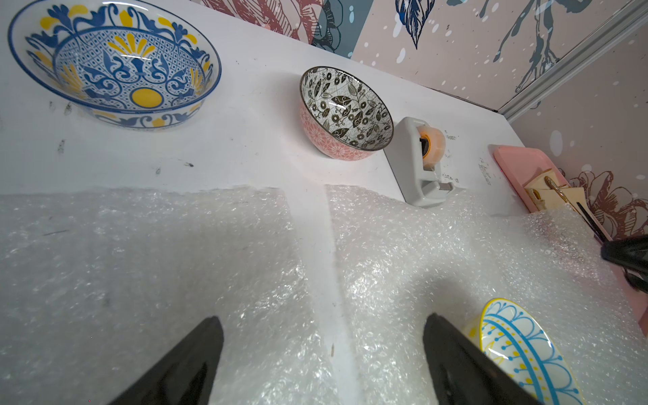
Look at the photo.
Query: whats closer to the camera the point at (x=482, y=127) or the point at (x=450, y=294)
Result: The point at (x=450, y=294).
Query: Can you tell how far the point at (x=109, y=92) is from the camera?
Result: 19.1 cm.
Query: Next: the point at (x=535, y=103) or the point at (x=88, y=315), which is closer to the camera?
Result: The point at (x=88, y=315).
Query: From this vantage point, how far off is the point at (x=261, y=60)?
Result: 31.1 cm.
